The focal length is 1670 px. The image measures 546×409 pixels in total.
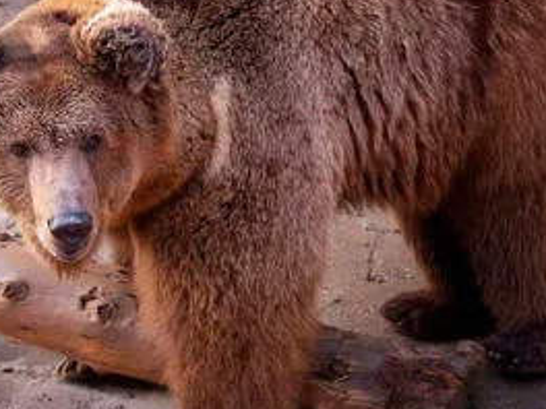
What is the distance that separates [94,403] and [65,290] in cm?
43

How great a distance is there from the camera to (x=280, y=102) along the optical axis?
177 inches

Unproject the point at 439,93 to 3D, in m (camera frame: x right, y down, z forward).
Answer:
(0.47, -0.32, 4.81)

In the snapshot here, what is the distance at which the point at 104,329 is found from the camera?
4.75 meters

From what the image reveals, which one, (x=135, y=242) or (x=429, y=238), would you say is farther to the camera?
(x=429, y=238)

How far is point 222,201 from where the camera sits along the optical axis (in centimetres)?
440

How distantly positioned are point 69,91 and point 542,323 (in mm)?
1784

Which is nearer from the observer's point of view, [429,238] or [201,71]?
[201,71]

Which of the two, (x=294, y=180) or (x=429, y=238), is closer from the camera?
(x=294, y=180)

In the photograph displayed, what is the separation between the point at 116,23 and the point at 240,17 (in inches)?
20.2

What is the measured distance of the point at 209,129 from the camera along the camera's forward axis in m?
4.39

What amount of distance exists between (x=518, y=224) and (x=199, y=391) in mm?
1219

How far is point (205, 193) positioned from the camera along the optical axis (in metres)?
4.40

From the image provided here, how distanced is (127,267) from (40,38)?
2.99 feet

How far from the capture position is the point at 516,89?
193 inches

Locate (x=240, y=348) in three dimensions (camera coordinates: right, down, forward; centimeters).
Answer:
(-9, 38, 443)

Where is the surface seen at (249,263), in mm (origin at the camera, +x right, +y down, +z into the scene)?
(-63, 155, 4404)

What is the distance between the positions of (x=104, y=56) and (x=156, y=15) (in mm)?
329

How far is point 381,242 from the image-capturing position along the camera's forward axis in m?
6.11

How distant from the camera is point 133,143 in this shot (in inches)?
166

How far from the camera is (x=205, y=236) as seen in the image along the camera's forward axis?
440 cm
